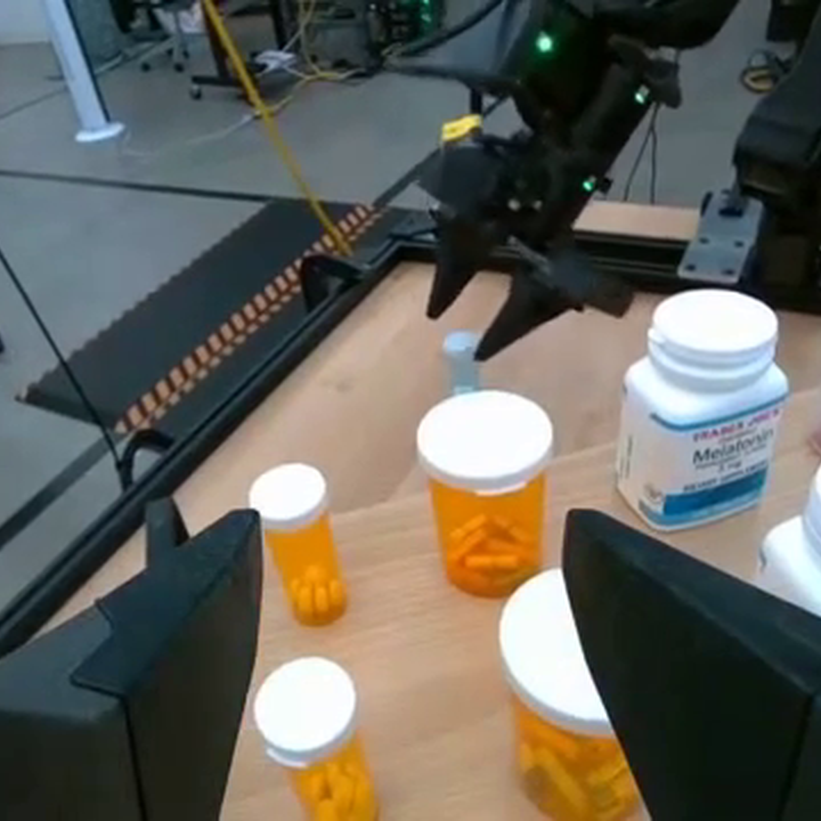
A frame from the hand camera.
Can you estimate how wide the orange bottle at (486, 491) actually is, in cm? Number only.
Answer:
3.8
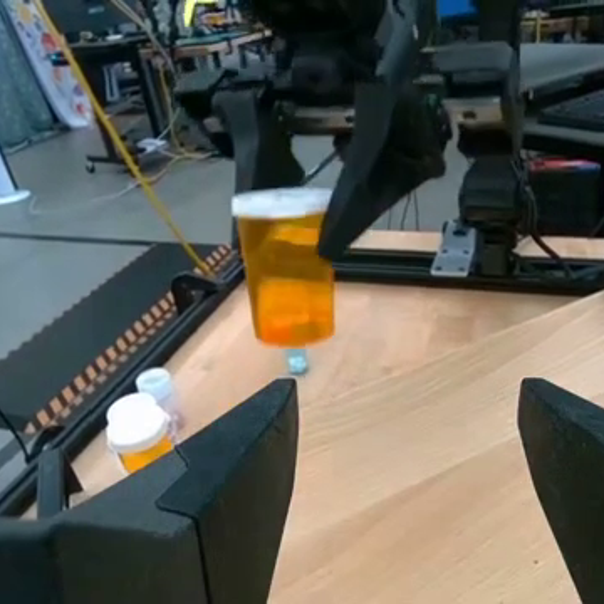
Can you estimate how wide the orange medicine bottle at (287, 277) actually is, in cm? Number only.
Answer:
3.8
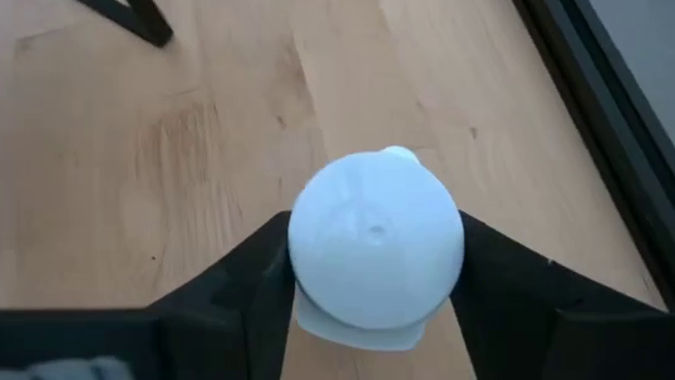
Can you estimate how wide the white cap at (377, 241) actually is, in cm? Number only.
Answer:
3.7
